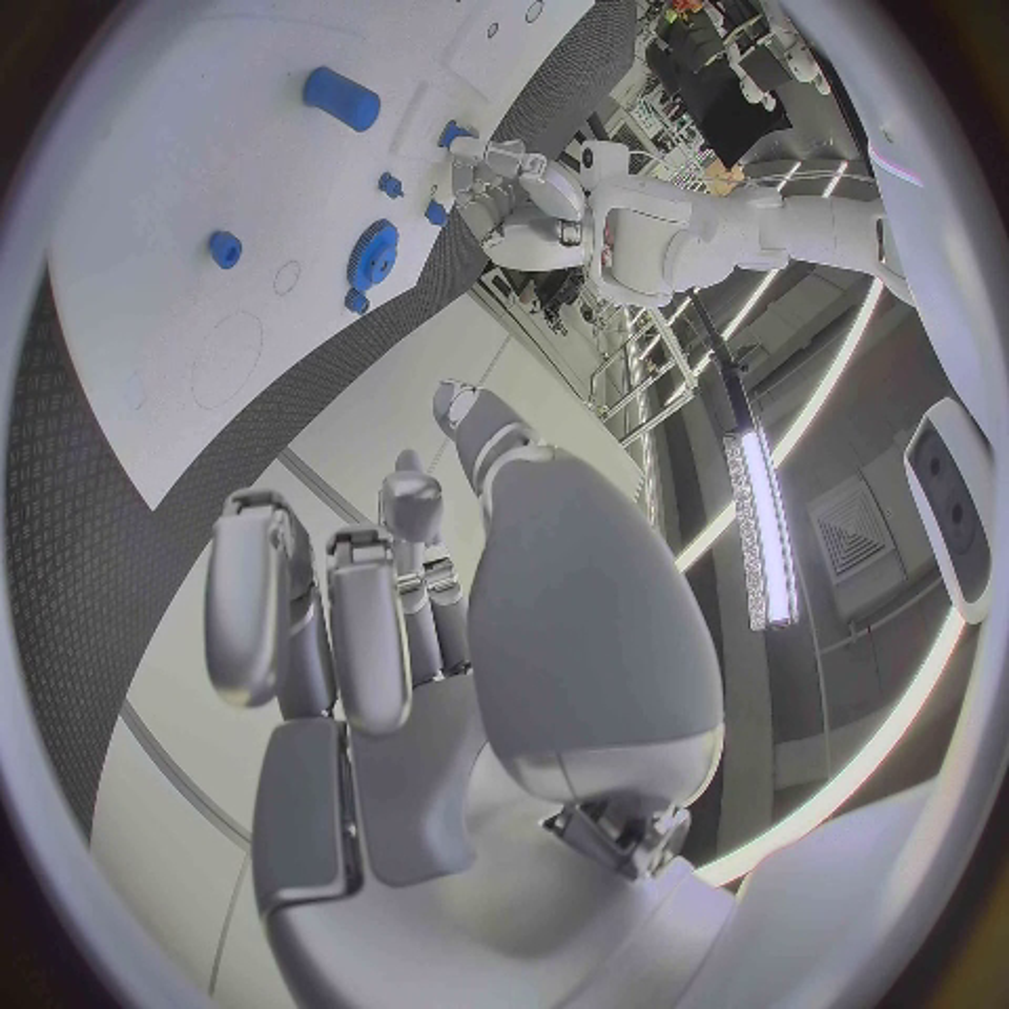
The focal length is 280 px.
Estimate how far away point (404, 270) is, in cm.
32.3
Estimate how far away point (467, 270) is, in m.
0.58
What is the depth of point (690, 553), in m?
1.43
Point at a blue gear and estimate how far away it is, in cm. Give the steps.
Location: (373, 257)
Edges: (362, 291), (385, 221)
Size in pixels = sqrt((385 - 362)**2 + (291 - 221)**2) = 74 px
Actual size ~ 6.0 cm
Depth = focal length * actual size / size in pixels = 280 * 6.0 / 74 = 22.7 cm
